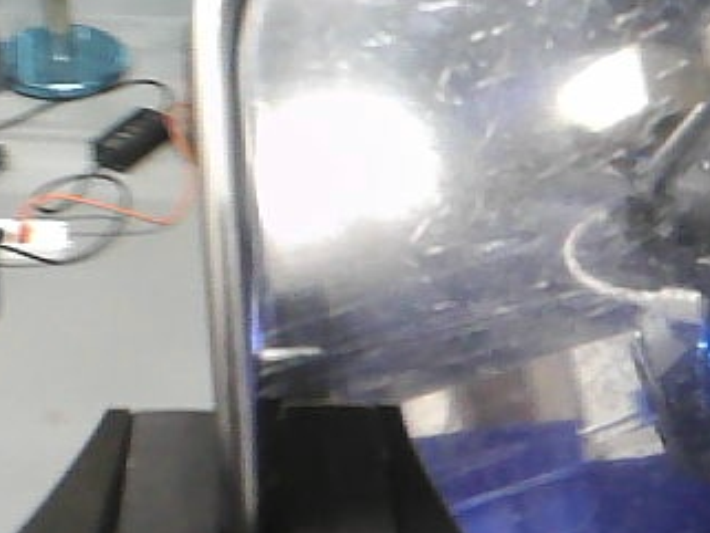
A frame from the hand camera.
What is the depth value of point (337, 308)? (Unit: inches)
6.0 inches.
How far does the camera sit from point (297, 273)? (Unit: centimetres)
14.9 centimetres.
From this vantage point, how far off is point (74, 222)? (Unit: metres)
1.943 metres.
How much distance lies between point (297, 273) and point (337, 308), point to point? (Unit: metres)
0.008 metres.
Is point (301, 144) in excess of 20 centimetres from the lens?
No.
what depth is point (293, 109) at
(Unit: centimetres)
14.8 centimetres.
